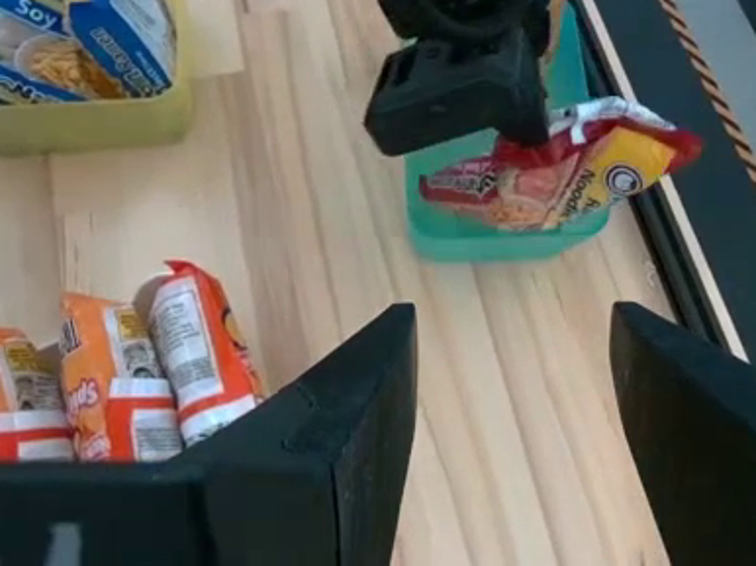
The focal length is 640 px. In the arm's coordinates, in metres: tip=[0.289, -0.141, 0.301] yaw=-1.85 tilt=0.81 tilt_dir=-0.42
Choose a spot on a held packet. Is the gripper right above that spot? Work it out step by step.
Held packet: pixel (576, 175)
Where the gripper would land: (407, 464)
Gap right in the picture ≈ 0.073 m
Gap up in the picture ≈ 0.131 m
Picture right, in the arm's axes = (cos(yaw), sin(yaw)) = (cos(-1.85), sin(-1.85)) = (-0.276, -0.961)
Picture up, in the arm's axes = (-sin(yaw), cos(yaw)) = (0.961, -0.276)
Move = gap right × picture right + gap up × picture up = 0.073 × (-0.276, -0.961) + 0.131 × (0.961, -0.276) = (0.106, -0.106) m
Target = tip + move = (0.289, -0.141) + (0.106, -0.106) = (0.395, -0.247) m
Distance to move = √(0.106² + (-0.106)²) = 0.150 m
Lined up (within 0.02 m)? 0.150 ≥ 0.02, so no
